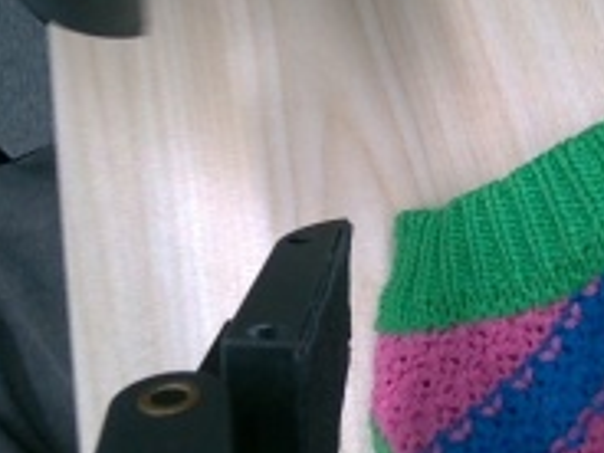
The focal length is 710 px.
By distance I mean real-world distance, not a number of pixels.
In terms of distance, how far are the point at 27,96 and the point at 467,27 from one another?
104.4 centimetres

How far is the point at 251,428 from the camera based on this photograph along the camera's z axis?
0.238 ft

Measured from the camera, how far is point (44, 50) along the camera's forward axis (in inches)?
43.95

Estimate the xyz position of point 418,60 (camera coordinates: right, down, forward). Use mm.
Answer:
(27, -38, 160)

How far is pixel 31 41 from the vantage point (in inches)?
44.42

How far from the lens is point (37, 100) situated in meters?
1.095

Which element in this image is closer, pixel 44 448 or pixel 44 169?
pixel 44 448

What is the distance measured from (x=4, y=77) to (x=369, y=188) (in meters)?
1.088

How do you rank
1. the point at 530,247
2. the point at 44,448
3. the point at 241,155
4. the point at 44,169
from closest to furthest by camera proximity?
the point at 530,247 < the point at 241,155 < the point at 44,448 < the point at 44,169

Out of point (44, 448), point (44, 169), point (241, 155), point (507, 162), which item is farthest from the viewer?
point (44, 169)

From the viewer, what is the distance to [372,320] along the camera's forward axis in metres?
0.141

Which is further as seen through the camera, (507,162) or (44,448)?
(44,448)

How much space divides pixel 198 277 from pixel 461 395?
6.8cm

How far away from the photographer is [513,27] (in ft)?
0.507

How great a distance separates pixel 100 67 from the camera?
0.625ft

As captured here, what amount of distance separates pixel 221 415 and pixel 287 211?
0.096 meters

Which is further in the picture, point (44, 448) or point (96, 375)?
point (44, 448)

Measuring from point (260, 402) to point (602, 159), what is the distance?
72 millimetres

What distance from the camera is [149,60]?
18.6cm

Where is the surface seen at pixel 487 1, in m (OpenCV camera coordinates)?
(0.043, -0.052, 0.159)

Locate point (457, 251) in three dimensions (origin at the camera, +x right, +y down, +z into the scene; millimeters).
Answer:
(27, 4, 119)

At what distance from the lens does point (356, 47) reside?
16.7 centimetres

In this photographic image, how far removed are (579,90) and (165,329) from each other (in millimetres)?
103
